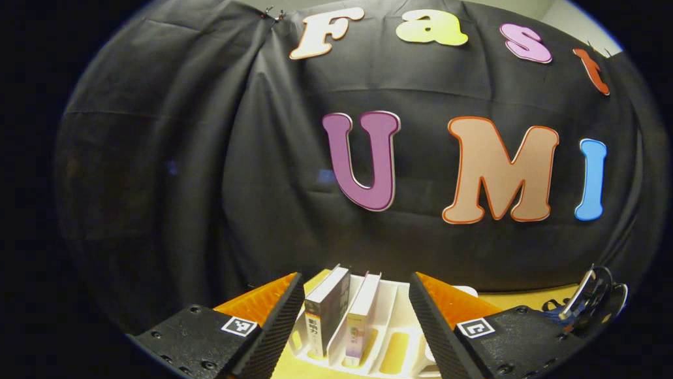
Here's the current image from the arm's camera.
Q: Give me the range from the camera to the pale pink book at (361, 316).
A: 9.3 inches
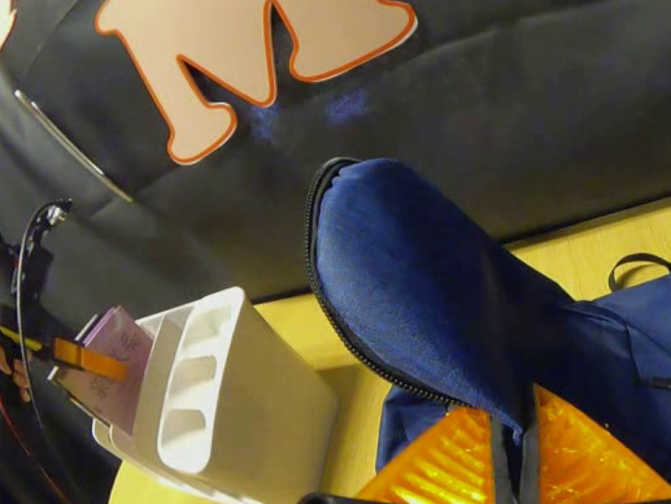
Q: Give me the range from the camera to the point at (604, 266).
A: 14.6 inches
